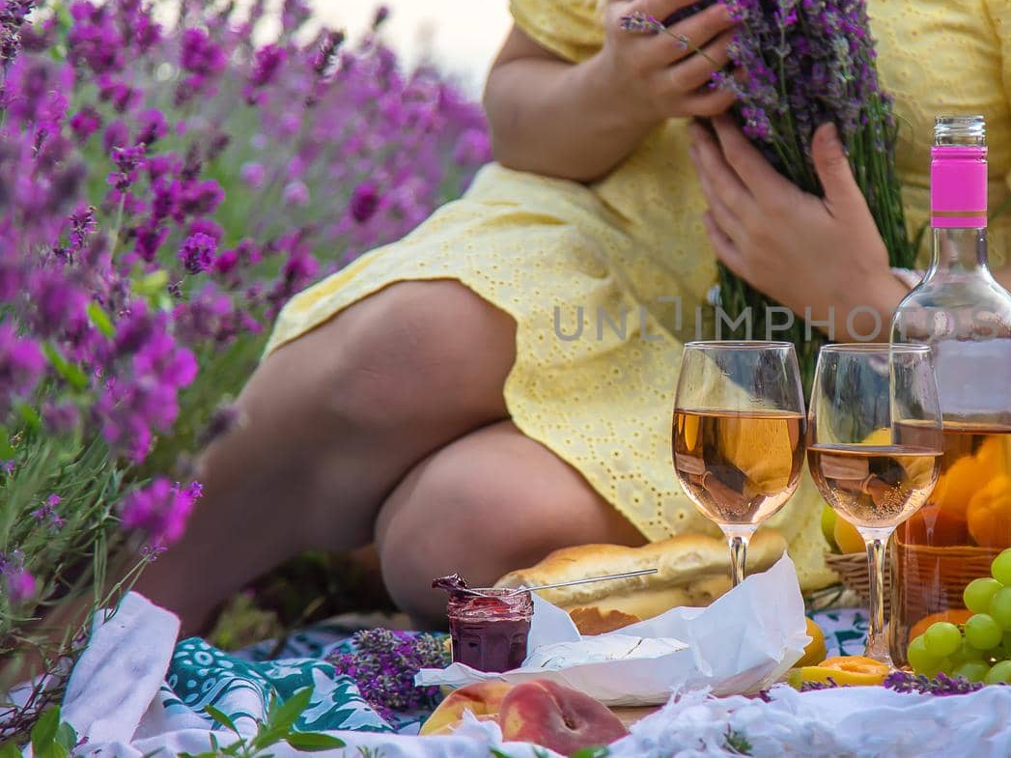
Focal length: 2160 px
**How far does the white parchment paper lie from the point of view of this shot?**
Depth: 3.9 ft.

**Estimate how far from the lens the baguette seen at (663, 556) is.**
Depth: 4.7 ft.

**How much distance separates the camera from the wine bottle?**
Close to 4.3 ft.

